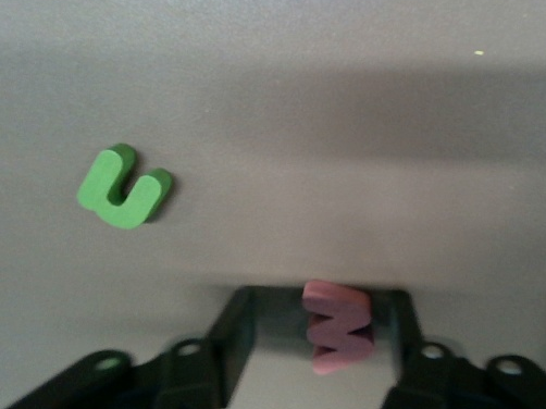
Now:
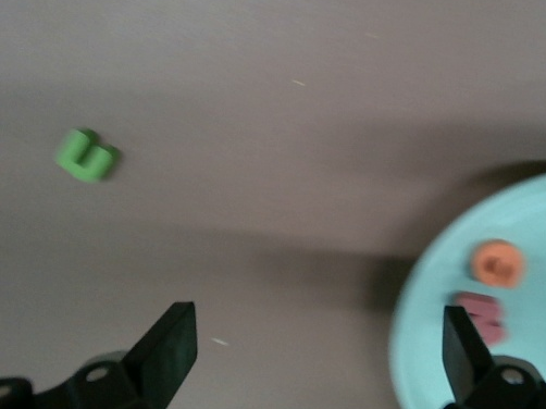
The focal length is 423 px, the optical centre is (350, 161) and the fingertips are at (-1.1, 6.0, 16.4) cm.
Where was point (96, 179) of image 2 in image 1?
[140, 221]
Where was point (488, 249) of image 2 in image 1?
out of view
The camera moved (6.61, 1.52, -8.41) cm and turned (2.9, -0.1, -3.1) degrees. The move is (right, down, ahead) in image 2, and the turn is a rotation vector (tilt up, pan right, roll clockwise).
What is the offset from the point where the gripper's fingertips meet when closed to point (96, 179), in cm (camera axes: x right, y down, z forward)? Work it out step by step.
Same point in image 1: (140, 221)
Lens distortion: small
Without the rotation = (140, 221) rotated by (-2.9, 0.1, 3.1) degrees = (136, 231)
Disparity in y = 231 − 179 = 52 px
Pixels from centre = 231 − 161 = 70 px
Depth = (focal length × move down − pixels from centre × move ahead) ÷ disparity = (423 × 1.52 − 70 × (-8.41)) ÷ 52 = (642.96 − (-588.7)) ÷ 52 = 1231.66 ÷ 52 = 23.7 cm
Right of the camera ≈ -14.4 cm
Down from the camera ≈ 1.0 cm
Offset = (right, down, depth) − fingertips = (-14.4, 1.0, 23.7) − (-1.1, 6.0, 16.4) = (-13.3, -5.0, 7.3) cm
Is that point where the fingertips would close? no
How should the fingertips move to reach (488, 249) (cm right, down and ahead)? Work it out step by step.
Same point in image 1: out of view, so can't triangulate
Depth by eye ≈ 22.1 cm
Right of the camera = (x − centre x) × depth ÷ focal length = (488 − 350) × 22.1 ÷ 423 = 7.2 cm
Down from the camera = (y − centre y) × depth ÷ focal length = (249 − 161) × 22.1 ÷ 423 = 4.6 cm
Offset = (right, down, depth) − fingertips = (7.2, 4.6, 22.1) − (-1.1, 6.0, 16.4) = (8.3, -1.4, 5.7) cm
Is that point where the fingertips would close? no
